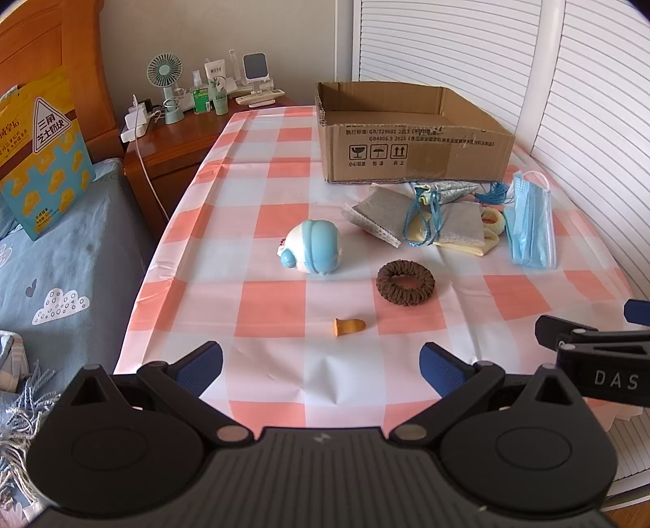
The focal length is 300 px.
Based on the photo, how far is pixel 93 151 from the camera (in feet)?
2.011

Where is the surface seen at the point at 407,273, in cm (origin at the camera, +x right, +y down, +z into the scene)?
(7.2, 0.0, 24.9)

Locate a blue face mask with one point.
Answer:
[530, 228]

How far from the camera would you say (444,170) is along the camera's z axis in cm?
34.6

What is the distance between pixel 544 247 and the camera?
25.5 centimetres

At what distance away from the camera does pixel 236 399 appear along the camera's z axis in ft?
0.627

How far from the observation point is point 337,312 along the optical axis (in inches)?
9.46

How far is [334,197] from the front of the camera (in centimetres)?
34.3

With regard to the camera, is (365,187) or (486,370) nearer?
(486,370)

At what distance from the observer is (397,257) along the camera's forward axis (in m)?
0.277

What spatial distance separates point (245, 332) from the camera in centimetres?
22.8

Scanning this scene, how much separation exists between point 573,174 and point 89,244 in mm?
906

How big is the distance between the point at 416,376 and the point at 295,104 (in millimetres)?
777

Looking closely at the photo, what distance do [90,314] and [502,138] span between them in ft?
2.006

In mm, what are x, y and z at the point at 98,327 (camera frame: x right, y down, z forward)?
(-317, 78, 340)

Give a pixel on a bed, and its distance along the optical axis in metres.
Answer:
(61, 264), 0.395 metres

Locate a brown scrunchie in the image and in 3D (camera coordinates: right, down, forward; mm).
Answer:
(405, 282), at (71, 8, 249)

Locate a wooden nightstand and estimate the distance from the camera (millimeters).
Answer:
[171, 142], 615 millimeters

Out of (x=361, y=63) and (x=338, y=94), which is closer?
(x=338, y=94)

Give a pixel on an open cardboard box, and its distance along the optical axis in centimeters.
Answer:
(410,152), 32.8 centimeters

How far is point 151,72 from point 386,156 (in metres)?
0.723
